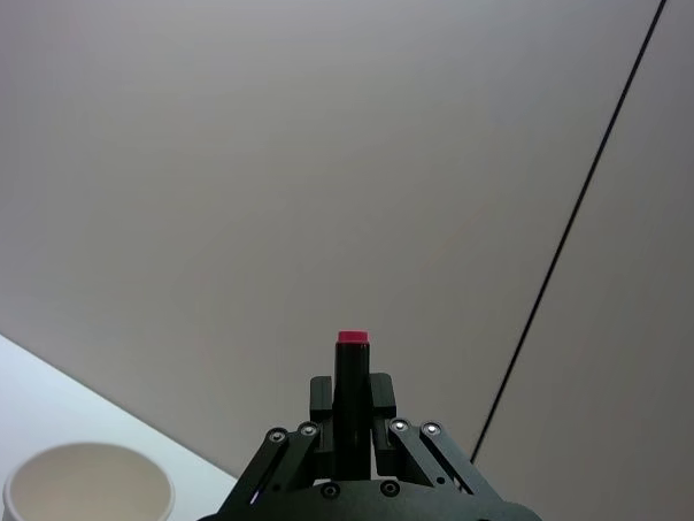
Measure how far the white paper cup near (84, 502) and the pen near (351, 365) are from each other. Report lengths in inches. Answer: Close to 9.8 inches.
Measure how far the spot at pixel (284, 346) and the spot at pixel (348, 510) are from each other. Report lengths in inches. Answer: Close to 15.6 inches.
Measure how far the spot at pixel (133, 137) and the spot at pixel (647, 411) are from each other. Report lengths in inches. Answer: Close to 24.3 inches.
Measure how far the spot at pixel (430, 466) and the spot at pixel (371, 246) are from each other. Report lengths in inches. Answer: Close to 13.7 inches.
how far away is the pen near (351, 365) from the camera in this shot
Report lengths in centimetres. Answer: Estimated at 15.4 centimetres.
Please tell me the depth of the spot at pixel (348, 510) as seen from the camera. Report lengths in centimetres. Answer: Maybe 10.2 centimetres.
